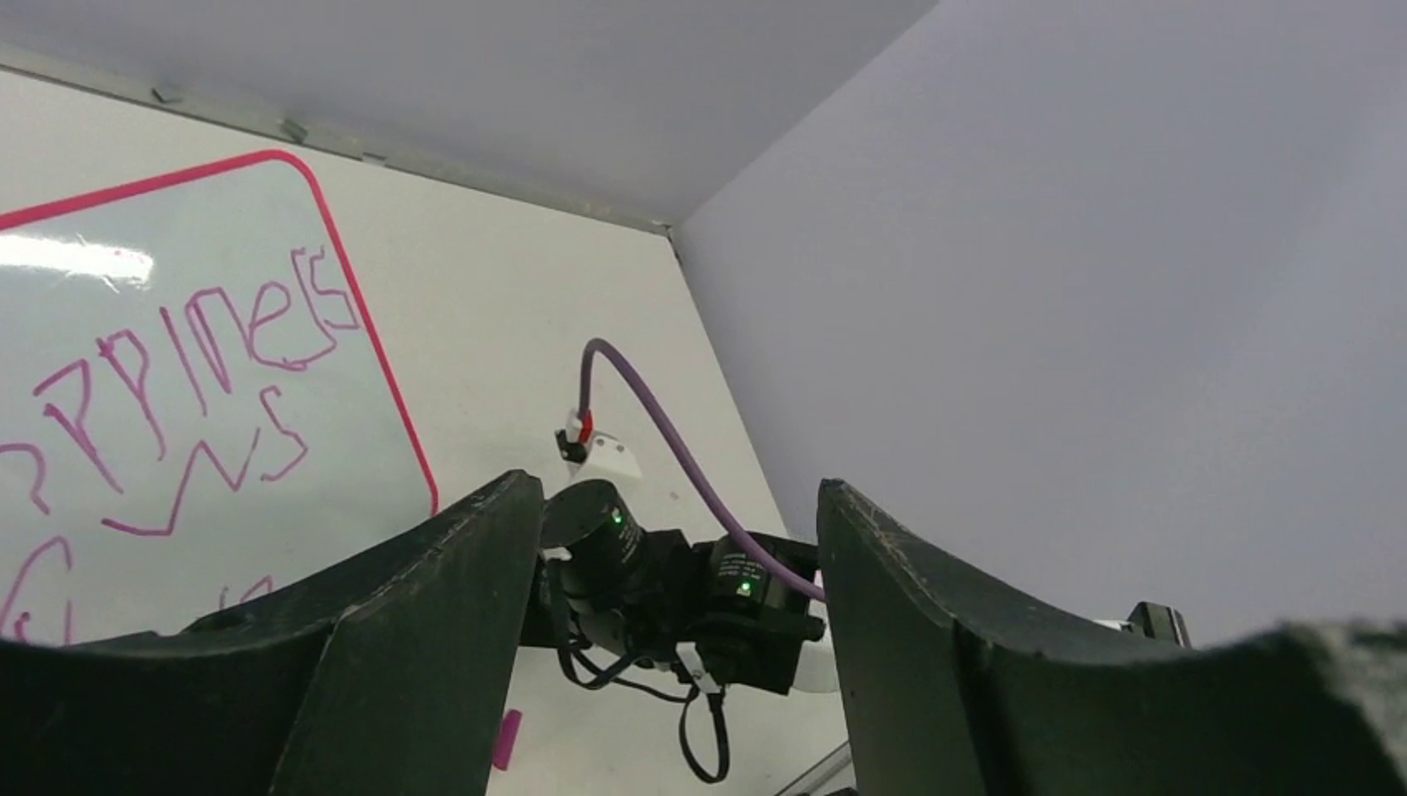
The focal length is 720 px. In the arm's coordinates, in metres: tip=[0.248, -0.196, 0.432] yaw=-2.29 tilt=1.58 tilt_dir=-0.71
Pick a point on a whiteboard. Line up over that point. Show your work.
Whiteboard: at (208, 435)
Where the gripper would land: (142, 789)
Offset right in the image ≈ -0.062 m (as if seen from straight overhead; perspective puts the point's pixel right of the landing spot)
Offset up in the image ≈ 0.149 m
Image right, in the arm's axes = (cos(yaw), sin(yaw)) = (cos(-2.29), sin(-2.29)) = (-0.659, -0.752)
Image up, in the arm's axes = (-sin(yaw), cos(yaw)) = (0.752, -0.659)
Move = offset right × image right + offset up × image up = -0.062 × (-0.659, -0.752) + 0.149 × (0.752, -0.659) = (0.153, -0.052) m
Goal = tip + move = (0.248, -0.196) + (0.153, -0.052) = (0.401, -0.248) m
Length of the move = √(0.153² + (-0.052)²) = 0.162 m
Lined up already (within 0.02 m)? 0.162 ≥ 0.02, so no
